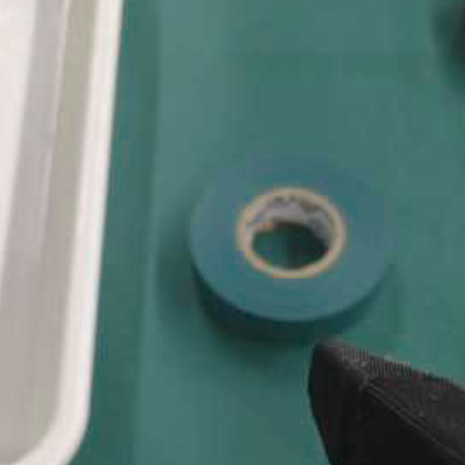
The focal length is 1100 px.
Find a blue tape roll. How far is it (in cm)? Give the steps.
Pixel: (254, 294)
Edge pixels: (191, 247), (393, 247)
Span in pixels = 393 - 191 = 202 px
True span ≈ 7.0 cm
Depth = focal length * true span / span in pixels = 1100 * 7.0 / 202 = 38.1 cm
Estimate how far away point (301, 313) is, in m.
0.373
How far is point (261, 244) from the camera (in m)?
0.406
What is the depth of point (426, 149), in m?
0.422
